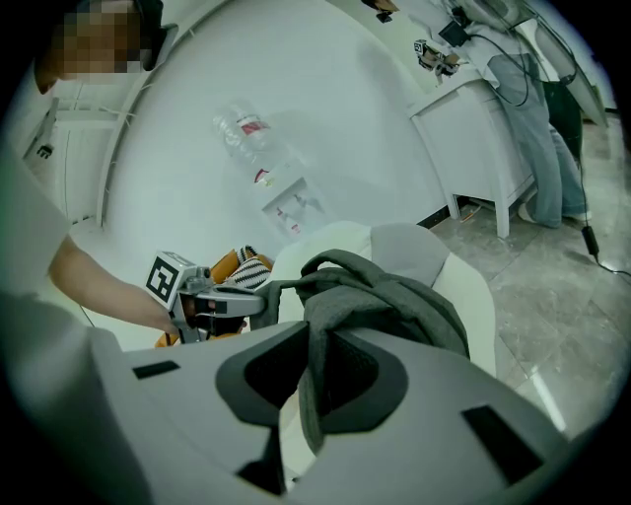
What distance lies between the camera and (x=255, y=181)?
0.71m

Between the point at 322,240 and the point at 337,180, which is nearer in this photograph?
the point at 322,240

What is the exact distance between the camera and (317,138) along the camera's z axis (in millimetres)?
787

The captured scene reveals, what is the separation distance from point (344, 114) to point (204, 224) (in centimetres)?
132.8

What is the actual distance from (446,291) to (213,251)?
5.062ft

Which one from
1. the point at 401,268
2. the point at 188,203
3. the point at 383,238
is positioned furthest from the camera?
the point at 188,203

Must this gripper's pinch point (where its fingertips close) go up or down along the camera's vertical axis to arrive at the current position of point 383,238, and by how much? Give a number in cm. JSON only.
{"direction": "up", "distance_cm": 8.3}

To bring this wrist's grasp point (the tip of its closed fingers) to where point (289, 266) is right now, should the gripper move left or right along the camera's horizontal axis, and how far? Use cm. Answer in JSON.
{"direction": "left", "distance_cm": 10.0}

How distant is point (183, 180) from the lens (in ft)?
3.05

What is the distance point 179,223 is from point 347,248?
1524 millimetres

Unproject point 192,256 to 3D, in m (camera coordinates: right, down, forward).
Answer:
(-1.226, 0.099, 1.239)

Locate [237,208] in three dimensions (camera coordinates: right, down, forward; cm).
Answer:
(-57.6, -28.6, 100.7)

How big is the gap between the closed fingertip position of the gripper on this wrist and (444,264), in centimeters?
44.3

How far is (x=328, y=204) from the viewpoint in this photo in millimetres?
662

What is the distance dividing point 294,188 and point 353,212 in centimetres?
48.9

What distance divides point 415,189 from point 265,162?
0.95 meters

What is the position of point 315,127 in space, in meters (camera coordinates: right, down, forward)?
(0.008, -0.729, 0.759)

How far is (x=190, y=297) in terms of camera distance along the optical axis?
17.8cm

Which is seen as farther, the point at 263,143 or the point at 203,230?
the point at 203,230

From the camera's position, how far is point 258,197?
64.2 centimetres

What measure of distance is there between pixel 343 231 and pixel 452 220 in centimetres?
96.7

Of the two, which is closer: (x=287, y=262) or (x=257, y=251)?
(x=287, y=262)

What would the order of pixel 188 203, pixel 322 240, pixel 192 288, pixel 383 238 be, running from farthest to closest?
pixel 188 203, pixel 322 240, pixel 383 238, pixel 192 288

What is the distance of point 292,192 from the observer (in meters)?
0.63

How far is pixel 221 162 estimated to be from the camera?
34.24 inches

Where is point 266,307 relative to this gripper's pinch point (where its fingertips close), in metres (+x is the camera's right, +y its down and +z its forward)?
(-0.071, 0.045, 0.117)

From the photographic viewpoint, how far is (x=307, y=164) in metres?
0.86
